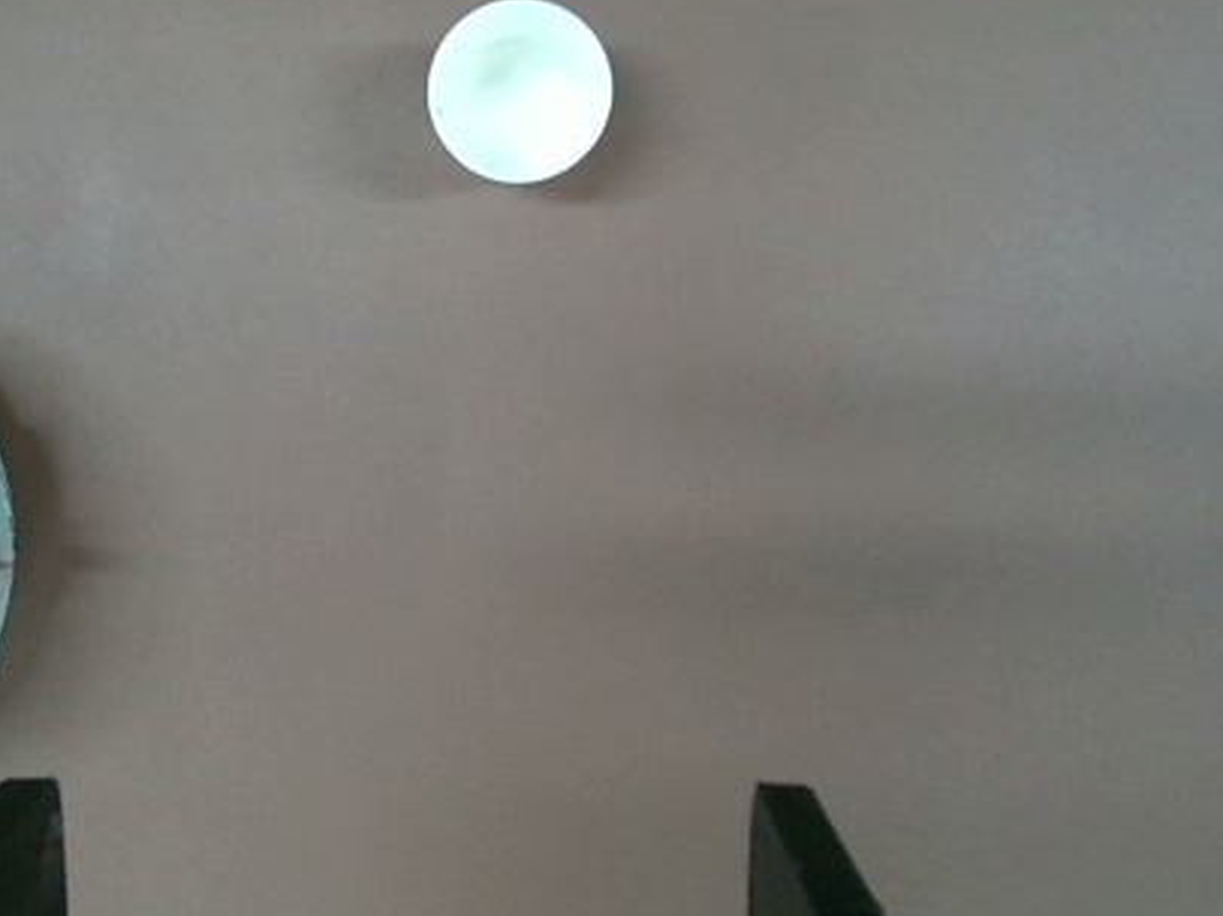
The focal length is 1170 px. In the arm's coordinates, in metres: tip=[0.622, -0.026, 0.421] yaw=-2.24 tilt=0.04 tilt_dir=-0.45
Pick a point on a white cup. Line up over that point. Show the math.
White cup: at (519, 73)
Where the gripper would land: (468, 486)
Gap right in the image ≈ 0.027 m
Gap up in the image ≈ 0.193 m
Image right, in the arm's axes = (cos(yaw), sin(yaw)) = (cos(-2.24), sin(-2.24)) = (-0.620, -0.784)
Image up, in the arm's axes = (-sin(yaw), cos(yaw)) = (0.784, -0.620)
Move = gap right × image right + gap up × image up = 0.027 × (-0.620, -0.784) + 0.193 × (0.784, -0.620) = (0.135, -0.141) m
Goal = tip + move = (0.622, -0.026) + (0.135, -0.141) = (0.757, -0.167) m
Distance to move = √(0.135² + (-0.141)²) = 0.195 m
Lined up before moving (within 0.02 m)? 0.195 ≥ 0.02, so no
